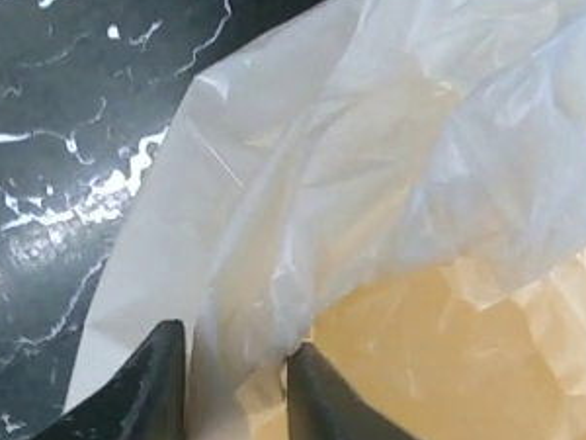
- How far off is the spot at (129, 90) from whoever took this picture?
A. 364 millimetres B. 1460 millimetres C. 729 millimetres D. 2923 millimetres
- A.
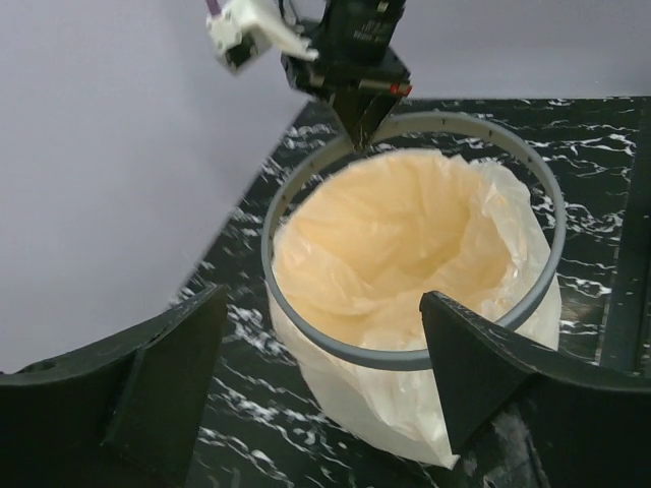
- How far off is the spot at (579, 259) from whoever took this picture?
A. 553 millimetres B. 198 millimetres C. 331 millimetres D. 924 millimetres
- A.
